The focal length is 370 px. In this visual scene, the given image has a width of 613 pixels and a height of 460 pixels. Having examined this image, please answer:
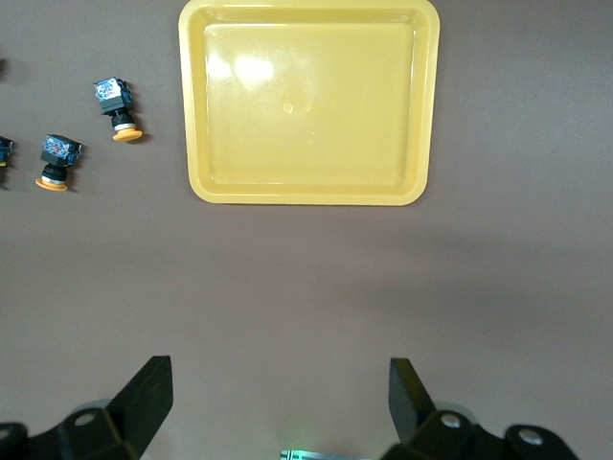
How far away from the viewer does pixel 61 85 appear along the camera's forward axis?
52.4 centimetres

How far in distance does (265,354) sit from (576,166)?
21.86 inches

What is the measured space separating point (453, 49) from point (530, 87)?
0.392ft

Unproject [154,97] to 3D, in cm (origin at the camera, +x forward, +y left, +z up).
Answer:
(52.4, 22.0, 19.1)

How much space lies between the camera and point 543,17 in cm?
48.3

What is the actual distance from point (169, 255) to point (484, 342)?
52.8 cm

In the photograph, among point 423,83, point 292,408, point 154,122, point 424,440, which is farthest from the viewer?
point 292,408

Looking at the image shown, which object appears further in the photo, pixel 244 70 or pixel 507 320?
pixel 507 320

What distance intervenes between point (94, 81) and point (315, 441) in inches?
26.97

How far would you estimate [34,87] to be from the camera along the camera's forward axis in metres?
0.525

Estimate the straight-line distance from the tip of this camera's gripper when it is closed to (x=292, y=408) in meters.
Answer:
0.546

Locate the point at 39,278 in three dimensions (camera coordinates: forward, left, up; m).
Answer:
(0.600, 0.440, -0.077)

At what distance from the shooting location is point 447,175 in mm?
538

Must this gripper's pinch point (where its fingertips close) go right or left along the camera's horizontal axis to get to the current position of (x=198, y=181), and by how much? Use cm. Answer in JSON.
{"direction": "left", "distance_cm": 14.5}

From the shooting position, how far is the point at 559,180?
535 millimetres

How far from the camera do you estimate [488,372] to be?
617 millimetres

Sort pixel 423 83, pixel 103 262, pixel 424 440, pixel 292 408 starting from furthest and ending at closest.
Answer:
1. pixel 292 408
2. pixel 103 262
3. pixel 423 83
4. pixel 424 440

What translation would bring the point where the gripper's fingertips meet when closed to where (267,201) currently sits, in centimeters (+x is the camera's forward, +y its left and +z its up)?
(37.4, 4.9, 10.3)

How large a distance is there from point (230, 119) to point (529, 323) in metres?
0.564

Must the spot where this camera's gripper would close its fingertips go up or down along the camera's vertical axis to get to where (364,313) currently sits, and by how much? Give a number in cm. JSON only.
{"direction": "down", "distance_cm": 7.3}

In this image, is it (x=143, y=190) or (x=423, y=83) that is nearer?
(x=423, y=83)

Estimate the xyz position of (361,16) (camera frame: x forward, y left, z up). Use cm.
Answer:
(48.3, -6.9, 28.2)

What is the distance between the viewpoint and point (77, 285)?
602 millimetres

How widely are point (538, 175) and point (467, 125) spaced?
0.131 metres

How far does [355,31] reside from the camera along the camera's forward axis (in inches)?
19.46

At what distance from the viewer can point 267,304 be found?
1.965 feet

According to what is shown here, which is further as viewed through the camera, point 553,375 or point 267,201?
point 553,375
